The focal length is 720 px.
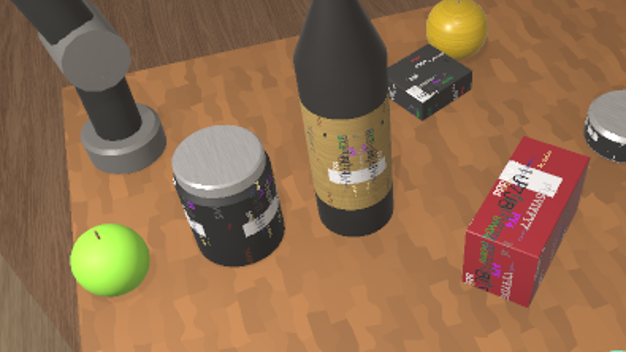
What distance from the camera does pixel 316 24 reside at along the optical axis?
0.557m

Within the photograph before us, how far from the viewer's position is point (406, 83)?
2.654 ft

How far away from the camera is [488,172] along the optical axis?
740 mm

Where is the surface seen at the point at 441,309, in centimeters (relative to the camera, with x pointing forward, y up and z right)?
(62.8, -11.9, 11.6)

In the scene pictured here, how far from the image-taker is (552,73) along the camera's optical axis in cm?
83.9

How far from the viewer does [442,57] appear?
2.736 ft

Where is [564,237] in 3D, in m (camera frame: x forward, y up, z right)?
(0.669, -0.058, 0.244)

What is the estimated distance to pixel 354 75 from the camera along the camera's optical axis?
0.565 meters

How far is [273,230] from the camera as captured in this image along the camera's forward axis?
676 millimetres

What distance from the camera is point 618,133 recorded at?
708 mm

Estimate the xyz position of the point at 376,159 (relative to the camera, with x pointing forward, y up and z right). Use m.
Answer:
(0.635, 0.015, 0.057)

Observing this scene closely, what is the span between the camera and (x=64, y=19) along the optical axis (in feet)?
2.221
